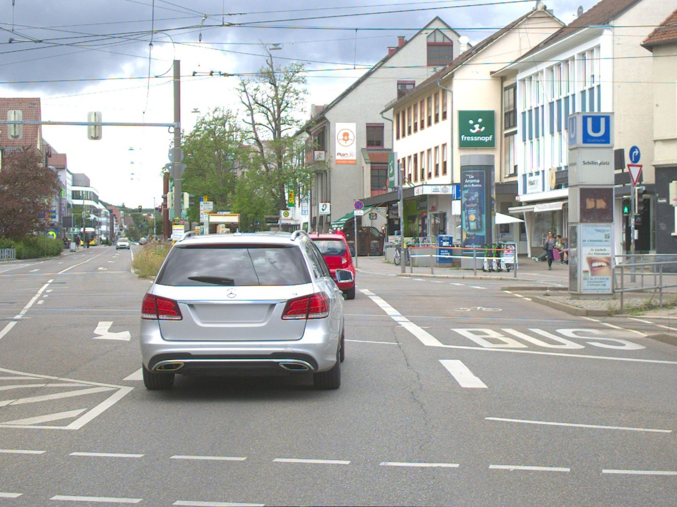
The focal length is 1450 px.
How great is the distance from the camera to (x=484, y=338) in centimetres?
2031

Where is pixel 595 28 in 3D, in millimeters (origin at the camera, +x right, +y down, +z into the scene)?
(10902, -9471, 61536)

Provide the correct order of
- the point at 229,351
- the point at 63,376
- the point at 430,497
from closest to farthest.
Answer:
the point at 430,497
the point at 229,351
the point at 63,376

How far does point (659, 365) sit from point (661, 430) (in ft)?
18.5

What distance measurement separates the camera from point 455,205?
78988 millimetres

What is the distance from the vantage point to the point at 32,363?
16.6m

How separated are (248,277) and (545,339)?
8.98m

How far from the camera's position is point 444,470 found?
9.26 meters

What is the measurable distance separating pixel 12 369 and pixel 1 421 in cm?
450

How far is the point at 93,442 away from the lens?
10.3m

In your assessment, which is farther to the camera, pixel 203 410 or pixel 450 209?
pixel 450 209

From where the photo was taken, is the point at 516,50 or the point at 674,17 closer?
the point at 674,17

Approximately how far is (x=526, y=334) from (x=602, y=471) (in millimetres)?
12316

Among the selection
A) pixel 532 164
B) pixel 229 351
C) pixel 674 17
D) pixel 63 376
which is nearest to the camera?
pixel 229 351

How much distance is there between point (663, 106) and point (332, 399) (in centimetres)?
5046

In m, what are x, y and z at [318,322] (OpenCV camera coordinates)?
(-0.17, 0.58, 12.27)

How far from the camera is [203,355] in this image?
1214 centimetres

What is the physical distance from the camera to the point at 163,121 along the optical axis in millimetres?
53189

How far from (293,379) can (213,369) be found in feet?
2.29

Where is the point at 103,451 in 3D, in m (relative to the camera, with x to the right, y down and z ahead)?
(-1.64, 1.37, 10.05)

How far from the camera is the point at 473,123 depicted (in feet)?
254

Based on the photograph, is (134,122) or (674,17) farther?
(674,17)

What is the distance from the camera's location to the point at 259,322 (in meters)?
12.3
